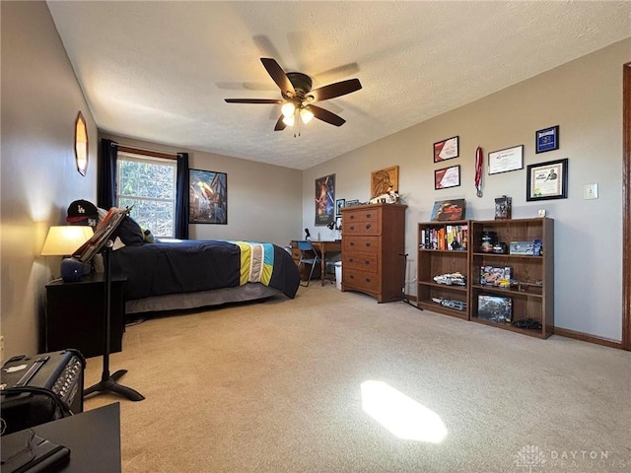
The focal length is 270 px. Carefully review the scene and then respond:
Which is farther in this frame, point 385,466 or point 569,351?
point 569,351

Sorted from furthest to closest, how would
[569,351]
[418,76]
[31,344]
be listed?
[418,76], [569,351], [31,344]

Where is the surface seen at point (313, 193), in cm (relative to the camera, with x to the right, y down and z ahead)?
(-5, -94, 587)

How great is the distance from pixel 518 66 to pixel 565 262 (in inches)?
71.0

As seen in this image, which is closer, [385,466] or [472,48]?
[385,466]

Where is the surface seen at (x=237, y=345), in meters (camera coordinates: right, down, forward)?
(-0.61, 0.85, 2.10)

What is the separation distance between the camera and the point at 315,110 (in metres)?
2.73

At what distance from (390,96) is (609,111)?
180 centimetres

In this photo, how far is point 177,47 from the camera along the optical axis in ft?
7.22

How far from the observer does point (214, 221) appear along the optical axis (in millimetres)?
5141

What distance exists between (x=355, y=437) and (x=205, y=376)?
3.18 ft

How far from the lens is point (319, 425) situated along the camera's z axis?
124cm

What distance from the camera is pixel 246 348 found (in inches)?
80.4

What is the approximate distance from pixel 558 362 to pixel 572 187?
1.49 m

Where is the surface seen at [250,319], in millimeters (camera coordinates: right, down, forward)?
(-656, 846, 2725)

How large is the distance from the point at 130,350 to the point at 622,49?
14.5 ft

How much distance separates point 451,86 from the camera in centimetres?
273

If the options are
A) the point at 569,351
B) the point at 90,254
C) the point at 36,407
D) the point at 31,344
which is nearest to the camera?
the point at 36,407

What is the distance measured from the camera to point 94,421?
0.59 meters

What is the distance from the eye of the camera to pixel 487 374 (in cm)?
168

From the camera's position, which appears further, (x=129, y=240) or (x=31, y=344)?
(x=129, y=240)

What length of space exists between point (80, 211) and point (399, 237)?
343cm

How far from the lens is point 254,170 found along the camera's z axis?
5.61 meters
